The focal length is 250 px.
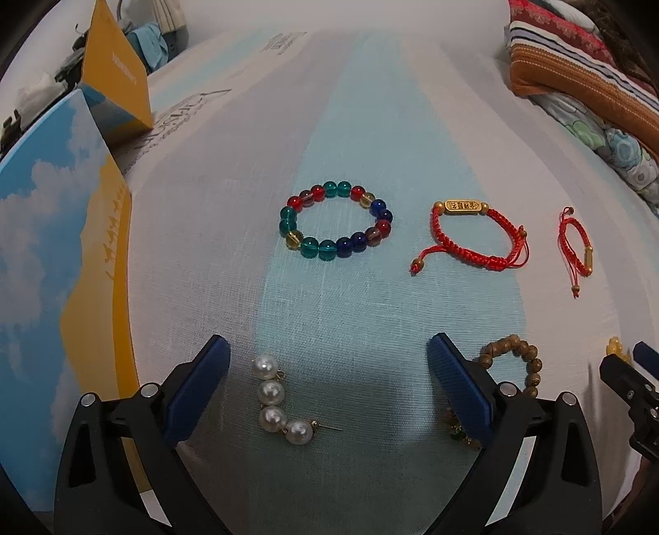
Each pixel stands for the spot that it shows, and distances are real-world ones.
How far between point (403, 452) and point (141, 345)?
14.4cm

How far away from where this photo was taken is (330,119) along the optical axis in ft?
0.753

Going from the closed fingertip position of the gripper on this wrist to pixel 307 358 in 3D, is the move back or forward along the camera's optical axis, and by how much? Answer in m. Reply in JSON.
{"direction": "back", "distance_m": 0.022}

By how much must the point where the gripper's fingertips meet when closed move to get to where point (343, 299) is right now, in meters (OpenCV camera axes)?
(0.008, -0.021, -0.007)

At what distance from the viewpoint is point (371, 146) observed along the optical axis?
19.9cm

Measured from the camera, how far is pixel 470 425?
6.3 centimetres

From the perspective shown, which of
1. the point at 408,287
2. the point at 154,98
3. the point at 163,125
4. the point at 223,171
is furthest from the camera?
the point at 154,98

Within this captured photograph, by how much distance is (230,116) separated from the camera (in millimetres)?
249

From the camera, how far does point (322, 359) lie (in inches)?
4.26

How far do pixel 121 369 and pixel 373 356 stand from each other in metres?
0.128

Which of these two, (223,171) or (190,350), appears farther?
(223,171)

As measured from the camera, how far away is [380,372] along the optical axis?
0.344 ft

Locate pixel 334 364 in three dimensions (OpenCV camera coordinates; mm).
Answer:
(3, 42, 107)

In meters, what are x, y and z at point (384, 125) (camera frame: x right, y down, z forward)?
(0.059, -0.148, 0.224)

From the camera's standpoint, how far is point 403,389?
10.1 centimetres

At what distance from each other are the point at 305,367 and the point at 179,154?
0.234 metres

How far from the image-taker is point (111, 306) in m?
0.104

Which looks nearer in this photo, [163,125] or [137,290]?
[137,290]

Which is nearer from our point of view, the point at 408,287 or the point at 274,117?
the point at 408,287

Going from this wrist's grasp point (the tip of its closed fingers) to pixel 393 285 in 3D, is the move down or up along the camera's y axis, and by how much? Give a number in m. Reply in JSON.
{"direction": "up", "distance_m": 0.027}

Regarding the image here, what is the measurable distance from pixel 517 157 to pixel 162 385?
363 mm

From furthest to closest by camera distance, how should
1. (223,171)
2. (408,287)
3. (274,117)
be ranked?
(274,117), (223,171), (408,287)

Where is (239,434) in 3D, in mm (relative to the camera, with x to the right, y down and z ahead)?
(-39, 73, 90)

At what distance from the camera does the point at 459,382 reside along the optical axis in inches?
3.05

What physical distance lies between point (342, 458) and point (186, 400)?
67 mm

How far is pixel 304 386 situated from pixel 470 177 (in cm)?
20.0

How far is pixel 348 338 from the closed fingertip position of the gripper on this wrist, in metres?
0.020
